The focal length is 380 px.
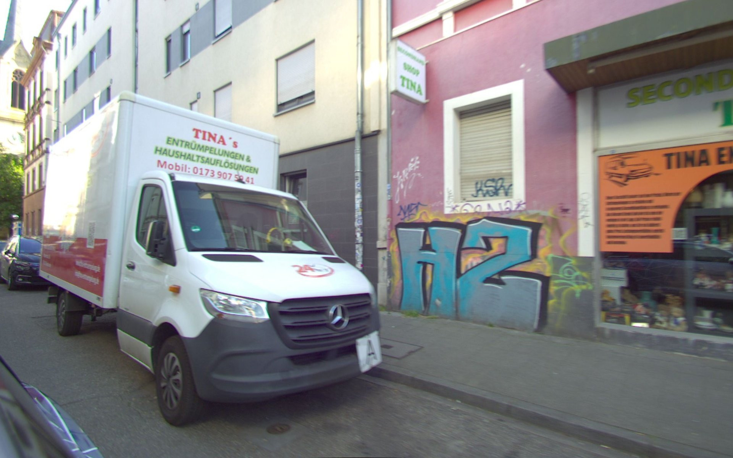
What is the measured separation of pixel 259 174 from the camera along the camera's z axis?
5.46 meters

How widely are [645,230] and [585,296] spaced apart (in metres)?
1.02

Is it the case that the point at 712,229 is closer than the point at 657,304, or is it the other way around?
the point at 712,229

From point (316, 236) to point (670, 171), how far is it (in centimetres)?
414

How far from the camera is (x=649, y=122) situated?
4.51 m

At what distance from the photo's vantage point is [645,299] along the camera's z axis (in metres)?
4.84

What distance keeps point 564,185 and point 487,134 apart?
152 cm

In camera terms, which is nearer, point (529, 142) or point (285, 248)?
point (285, 248)

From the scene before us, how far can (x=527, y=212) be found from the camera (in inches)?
212

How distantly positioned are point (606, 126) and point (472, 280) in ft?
8.82

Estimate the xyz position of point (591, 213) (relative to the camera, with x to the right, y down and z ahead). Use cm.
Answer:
(295, -18, 486)

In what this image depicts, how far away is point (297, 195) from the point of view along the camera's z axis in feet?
16.2

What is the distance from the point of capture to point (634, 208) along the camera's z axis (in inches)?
181

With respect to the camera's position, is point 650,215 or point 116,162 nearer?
point 116,162

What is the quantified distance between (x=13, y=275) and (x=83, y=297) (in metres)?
7.22

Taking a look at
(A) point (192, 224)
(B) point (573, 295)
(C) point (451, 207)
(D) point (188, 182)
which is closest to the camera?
(A) point (192, 224)

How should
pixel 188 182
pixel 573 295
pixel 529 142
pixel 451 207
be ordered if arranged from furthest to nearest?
1. pixel 451 207
2. pixel 529 142
3. pixel 573 295
4. pixel 188 182

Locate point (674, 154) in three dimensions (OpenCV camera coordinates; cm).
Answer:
(362, -82, 439)

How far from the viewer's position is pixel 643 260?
555 cm

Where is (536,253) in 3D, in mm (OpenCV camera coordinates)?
(2453, 358, 5324)

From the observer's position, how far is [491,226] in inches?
225

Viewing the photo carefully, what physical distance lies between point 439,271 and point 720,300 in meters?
3.44

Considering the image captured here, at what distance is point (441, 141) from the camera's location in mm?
6315
